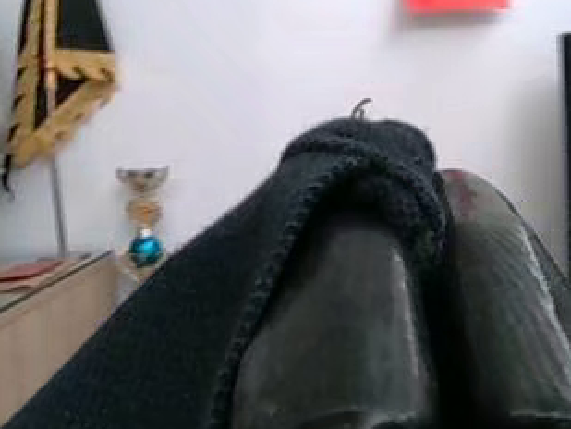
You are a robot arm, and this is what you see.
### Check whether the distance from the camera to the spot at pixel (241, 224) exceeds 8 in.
no

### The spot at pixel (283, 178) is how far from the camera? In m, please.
Roughly 0.079 m from the viewpoint.

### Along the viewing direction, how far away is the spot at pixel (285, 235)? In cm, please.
The camera is 7.2 cm from the spot at pixel (285, 235).

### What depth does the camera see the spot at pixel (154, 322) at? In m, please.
The depth is 0.085 m.

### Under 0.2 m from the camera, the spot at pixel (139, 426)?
yes

